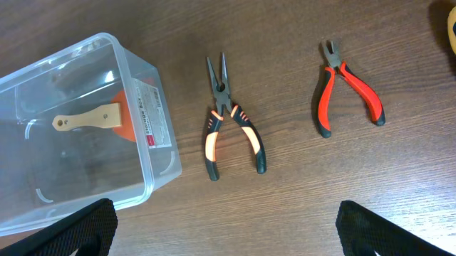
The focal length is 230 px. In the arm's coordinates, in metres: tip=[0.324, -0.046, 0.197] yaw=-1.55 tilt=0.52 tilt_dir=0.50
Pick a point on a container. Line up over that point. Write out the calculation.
Container: pixel (76, 166)
Going straight down, the gripper lands at: (267, 159)
Gap right in the image ≈ -0.309 m
Gap up in the image ≈ -0.024 m
Image right, in the arm's axes = (cos(yaw), sin(yaw)) = (cos(-1.55), sin(-1.55)) = (0.021, -1.000)
Image up, in the arm's axes = (-sin(yaw), cos(yaw)) = (1.000, 0.021)
Move = gap right × image right + gap up × image up = -0.309 × (0.021, -1.000) + (-0.024) × (1.000, 0.021) = (-0.030, 0.308) m
Target = tip + move = (0.324, -0.046) + (-0.030, 0.308) = (0.294, 0.262) m
Length of the move = √((-0.030)² + 0.308²) = 0.309 m
Lined up before moving (within 0.02 m)? 0.309 ≥ 0.02, so no
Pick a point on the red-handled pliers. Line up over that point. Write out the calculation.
Red-handled pliers: pixel (338, 65)
Going straight down, the gripper lands at: (267, 159)
Gap right in the image ≈ 0.081 m
Gap up in the image ≈ 0.112 m
Image right, in the arm's axes = (cos(yaw), sin(yaw)) = (cos(-1.55), sin(-1.55)) = (0.021, -1.000)
Image up, in the arm's axes = (-sin(yaw), cos(yaw)) = (1.000, 0.021)
Move = gap right × image right + gap up × image up = 0.081 × (0.021, -1.000) + 0.112 × (1.000, 0.021) = (0.114, -0.079) m
Target = tip + move = (0.324, -0.046) + (0.114, -0.079) = (0.438, -0.125) m
Length of the move = √(0.114² + (-0.079)²) = 0.139 m
Lined up before moving (within 0.02 m)? 0.139 ≥ 0.02, so no
